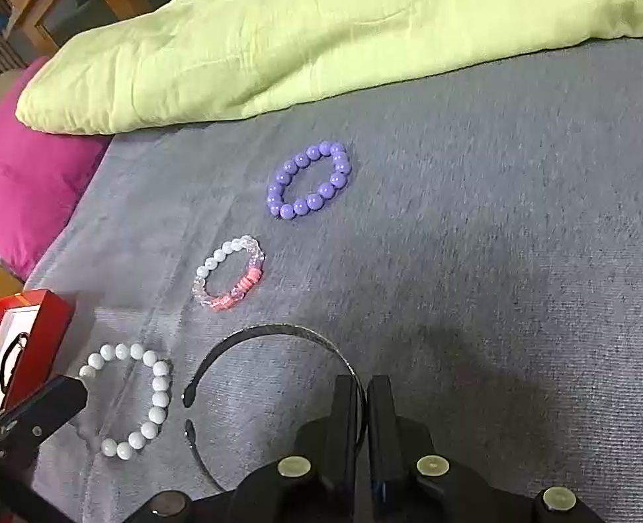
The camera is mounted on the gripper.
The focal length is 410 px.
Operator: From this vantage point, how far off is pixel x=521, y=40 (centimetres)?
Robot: approx. 23.4 cm
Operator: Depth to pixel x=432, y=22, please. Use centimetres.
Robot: approx. 26.8 cm
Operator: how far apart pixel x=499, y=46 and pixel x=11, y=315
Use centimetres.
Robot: approx. 62.2 cm
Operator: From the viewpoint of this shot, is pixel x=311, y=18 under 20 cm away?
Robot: no
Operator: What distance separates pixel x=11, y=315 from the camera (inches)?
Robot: approx. 17.0 in
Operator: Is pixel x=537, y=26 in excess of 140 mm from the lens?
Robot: yes
